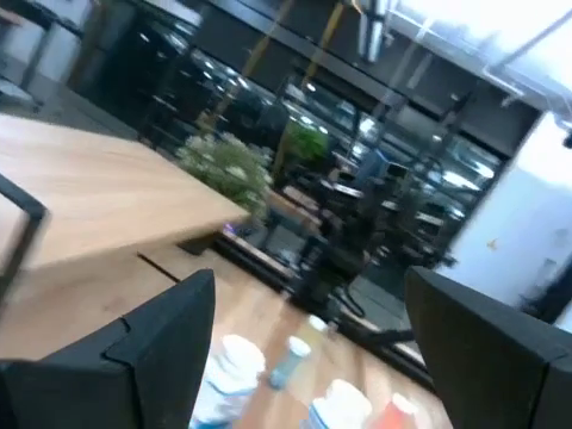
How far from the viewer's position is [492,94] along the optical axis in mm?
4311

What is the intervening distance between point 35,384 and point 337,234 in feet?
2.305

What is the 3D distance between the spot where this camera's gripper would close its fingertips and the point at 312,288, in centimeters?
67.0

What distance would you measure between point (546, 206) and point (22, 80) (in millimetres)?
5596

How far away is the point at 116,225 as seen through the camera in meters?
0.262

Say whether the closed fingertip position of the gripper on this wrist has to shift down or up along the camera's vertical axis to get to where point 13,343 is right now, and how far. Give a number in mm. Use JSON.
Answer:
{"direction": "down", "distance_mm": 87}

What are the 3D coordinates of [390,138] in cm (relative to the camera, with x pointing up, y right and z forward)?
(85.7, 117.8, 441.7)

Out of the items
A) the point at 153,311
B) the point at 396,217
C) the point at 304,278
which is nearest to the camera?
the point at 153,311

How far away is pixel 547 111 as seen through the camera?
162.48 inches

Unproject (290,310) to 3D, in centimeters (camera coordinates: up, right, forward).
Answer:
(-17.7, 0.7, 71.4)

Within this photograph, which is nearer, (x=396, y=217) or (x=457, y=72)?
(x=396, y=217)

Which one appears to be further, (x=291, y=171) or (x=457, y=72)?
(x=457, y=72)

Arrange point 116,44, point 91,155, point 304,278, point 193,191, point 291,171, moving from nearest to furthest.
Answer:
point 91,155
point 193,191
point 304,278
point 291,171
point 116,44

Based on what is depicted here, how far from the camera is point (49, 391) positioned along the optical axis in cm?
4.0

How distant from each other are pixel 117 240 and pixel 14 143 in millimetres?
131

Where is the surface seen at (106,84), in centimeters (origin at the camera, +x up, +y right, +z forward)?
(143.1, -196.8, 416.2)

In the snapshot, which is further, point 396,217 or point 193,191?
point 396,217

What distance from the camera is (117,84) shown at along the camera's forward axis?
4.163 m

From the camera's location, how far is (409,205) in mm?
591

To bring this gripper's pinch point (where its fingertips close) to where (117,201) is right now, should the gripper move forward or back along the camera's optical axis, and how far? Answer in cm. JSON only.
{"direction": "forward", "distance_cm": 19.2}

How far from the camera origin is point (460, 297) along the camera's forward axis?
8.4 cm

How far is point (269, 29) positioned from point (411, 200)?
13.722ft

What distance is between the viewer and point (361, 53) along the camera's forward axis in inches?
167.59

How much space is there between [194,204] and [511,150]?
15.616 ft

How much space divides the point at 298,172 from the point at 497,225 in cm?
299.2

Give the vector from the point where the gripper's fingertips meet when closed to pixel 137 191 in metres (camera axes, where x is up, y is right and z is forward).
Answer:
(0.042, -0.144, 0.244)

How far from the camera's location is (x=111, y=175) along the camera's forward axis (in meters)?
0.349
